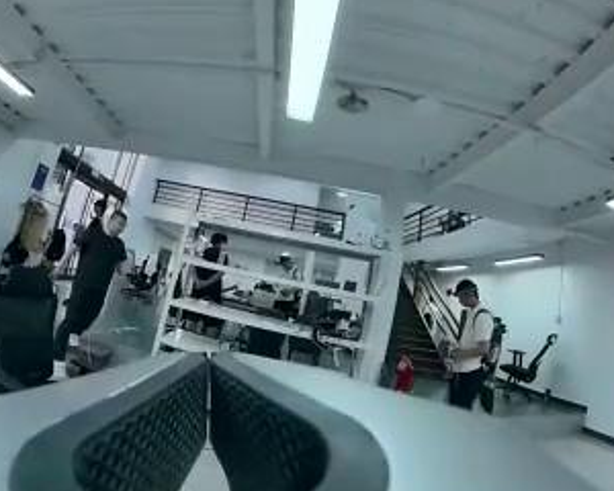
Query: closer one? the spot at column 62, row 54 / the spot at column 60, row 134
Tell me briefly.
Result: The spot at column 62, row 54, it seems.
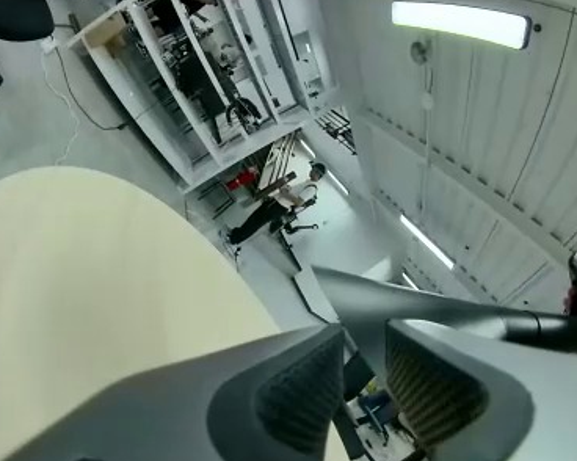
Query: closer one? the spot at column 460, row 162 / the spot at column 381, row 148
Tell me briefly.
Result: The spot at column 460, row 162, it seems.
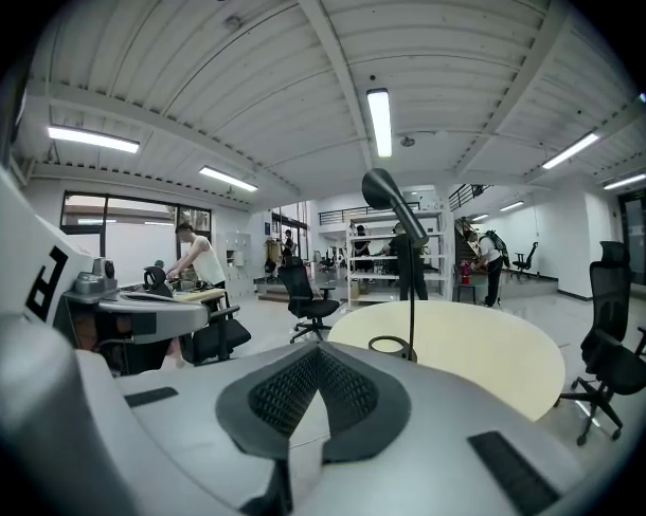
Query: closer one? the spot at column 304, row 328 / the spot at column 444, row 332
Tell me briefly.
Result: The spot at column 444, row 332, it seems.
